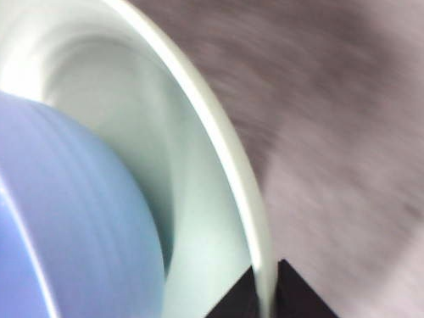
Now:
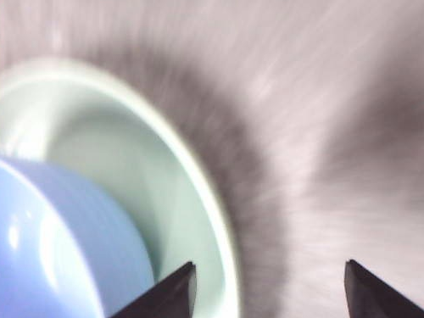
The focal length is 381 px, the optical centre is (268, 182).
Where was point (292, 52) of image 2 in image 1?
out of view
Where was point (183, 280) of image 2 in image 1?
on the gripper
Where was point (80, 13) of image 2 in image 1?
out of view
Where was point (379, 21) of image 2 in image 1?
out of view
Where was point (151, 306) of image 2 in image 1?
on the gripper
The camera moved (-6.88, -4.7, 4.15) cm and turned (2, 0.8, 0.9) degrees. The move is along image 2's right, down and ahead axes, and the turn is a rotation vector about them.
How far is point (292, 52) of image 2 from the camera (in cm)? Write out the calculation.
Same point in image 1: out of view, so can't triangulate
Depth ≈ 14.2 cm
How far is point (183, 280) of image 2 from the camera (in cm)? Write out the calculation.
Same point in image 1: it moves with the camera, so can't triangulate
Depth ≈ 10.8 cm
